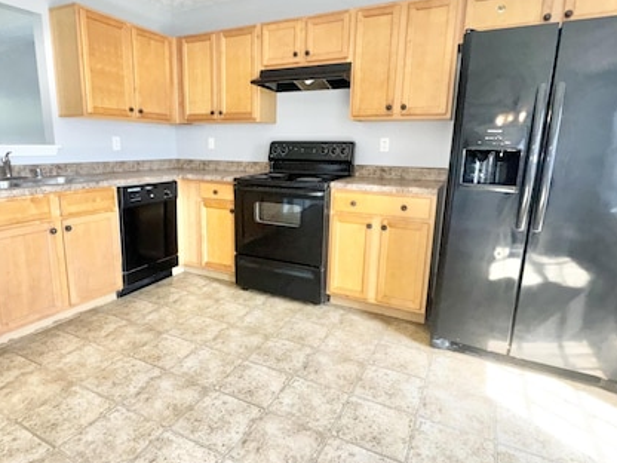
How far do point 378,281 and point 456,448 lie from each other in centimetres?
124

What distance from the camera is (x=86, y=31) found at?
8.32ft

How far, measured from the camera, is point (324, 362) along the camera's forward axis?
7.16ft

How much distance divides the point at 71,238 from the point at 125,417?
4.40 ft

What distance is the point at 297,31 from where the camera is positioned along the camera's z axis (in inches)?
114

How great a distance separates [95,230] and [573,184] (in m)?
2.87

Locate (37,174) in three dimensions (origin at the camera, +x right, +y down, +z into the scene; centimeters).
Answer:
(-201, -42, 259)

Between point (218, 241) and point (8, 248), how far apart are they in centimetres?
155

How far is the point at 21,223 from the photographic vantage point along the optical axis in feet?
6.82

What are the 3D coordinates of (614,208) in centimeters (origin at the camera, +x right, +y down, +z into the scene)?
(144, -11, 196)

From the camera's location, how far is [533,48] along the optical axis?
1.94 meters

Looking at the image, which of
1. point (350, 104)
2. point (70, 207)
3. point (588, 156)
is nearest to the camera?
point (588, 156)

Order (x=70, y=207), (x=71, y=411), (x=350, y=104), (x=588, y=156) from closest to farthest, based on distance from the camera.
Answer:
(x=71, y=411) → (x=588, y=156) → (x=70, y=207) → (x=350, y=104)

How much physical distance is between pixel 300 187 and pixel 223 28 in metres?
1.77

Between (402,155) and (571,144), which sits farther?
(402,155)

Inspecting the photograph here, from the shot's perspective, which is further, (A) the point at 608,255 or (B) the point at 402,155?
(B) the point at 402,155

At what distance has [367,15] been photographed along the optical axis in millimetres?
2694

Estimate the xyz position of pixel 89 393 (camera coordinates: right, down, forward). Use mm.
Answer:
(-1080, 796, 1763)

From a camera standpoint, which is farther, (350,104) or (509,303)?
(350,104)

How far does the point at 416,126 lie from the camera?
2.97m

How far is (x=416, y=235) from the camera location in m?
2.59

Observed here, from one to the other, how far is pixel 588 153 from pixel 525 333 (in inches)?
38.2

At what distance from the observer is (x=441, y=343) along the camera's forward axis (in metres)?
2.41
